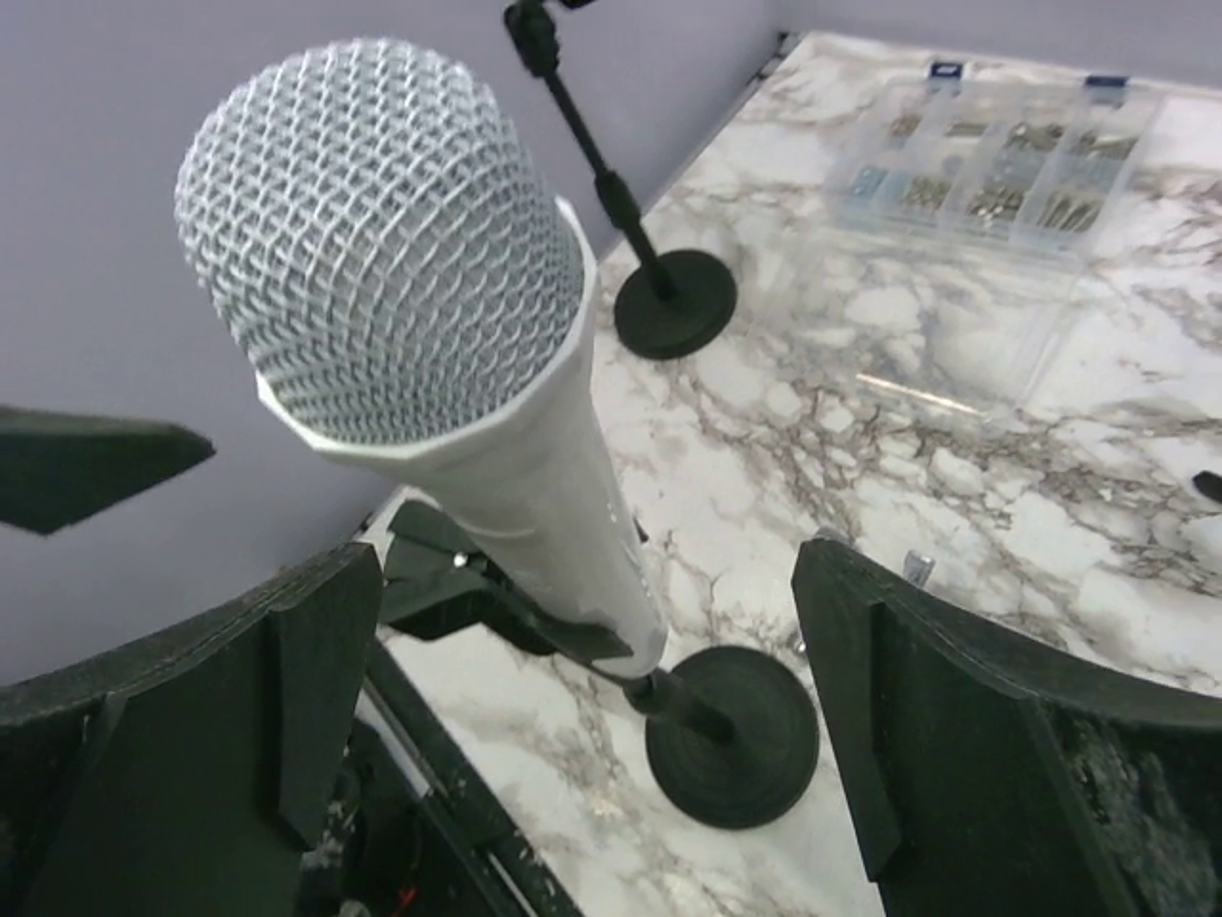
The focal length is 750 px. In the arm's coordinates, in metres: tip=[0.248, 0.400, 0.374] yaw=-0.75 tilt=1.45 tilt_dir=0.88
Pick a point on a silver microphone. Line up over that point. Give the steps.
Silver microphone: at (384, 249)
Spot straight below the gripper: (585, 561)
Gap right in the image ~ 0.018 m (measured in the arm's xy plane; from this camera angle, the point appears left of the landing spot)
Gap up in the image ~ -0.003 m
Image right, in the arm's axes = (cos(yaw), sin(yaw)) = (cos(-0.75), sin(-0.75)) = (0.732, -0.682)
Image up, in the arm's axes = (-sin(yaw), cos(yaw)) = (0.682, 0.732)
Move = gap right * image right + gap up * image up = 0.018 * (0.732, -0.682) + (-0.003) * (0.682, 0.732) = (0.011, -0.014) m
Goal = tip + move = (0.248, 0.400) + (0.011, -0.014) = (0.259, 0.386) m
Length of the move = sqrt(0.011**2 + (-0.014)**2) = 0.018 m
Already lined up (within 0.02 m)? 0.018 < 0.02, so yes
